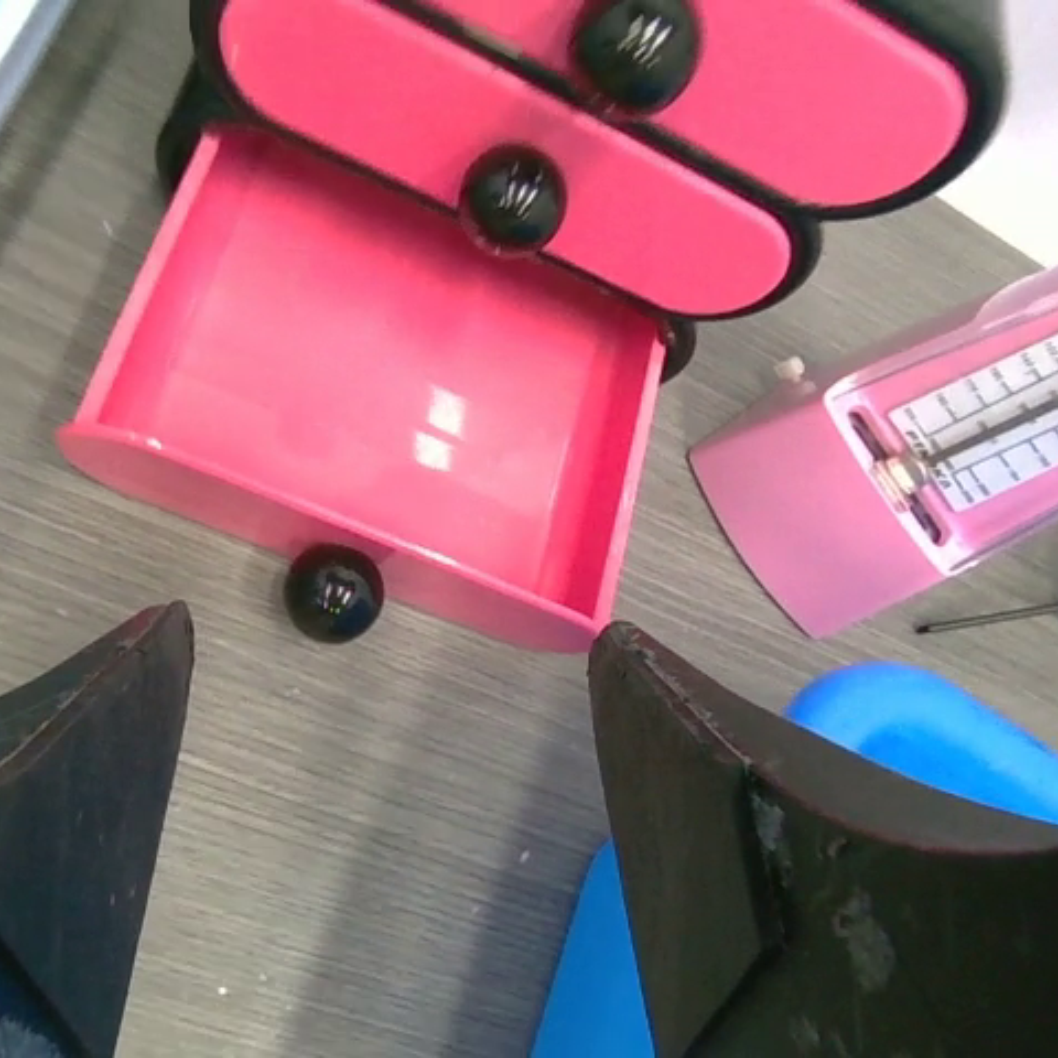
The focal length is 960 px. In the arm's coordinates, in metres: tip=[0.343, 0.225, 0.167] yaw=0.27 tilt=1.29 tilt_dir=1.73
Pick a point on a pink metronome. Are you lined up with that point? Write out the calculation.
Pink metronome: pixel (915, 452)
Spot straight below the gripper: (214, 770)
Gap right in the picture ≈ 0.225 m
Gap up in the picture ≈ 0.110 m
Picture right, in the arm's axes = (cos(yaw), sin(yaw)) = (cos(0.27), sin(0.27)) = (0.964, 0.267)
Picture up, in the arm's axes = (-sin(yaw), cos(yaw)) = (-0.267, 0.964)
Move = gap right · picture right + gap up · picture up = 0.225 · (0.964, 0.267) + 0.110 · (-0.267, 0.964) = (0.188, 0.166) m
New position = tip + move = (0.343, 0.225) + (0.188, 0.166) = (0.531, 0.391) m
Length of the move = √(0.188² + 0.166²) = 0.251 m
Lined up (within 0.02 m)? 0.251 ≥ 0.02, so no
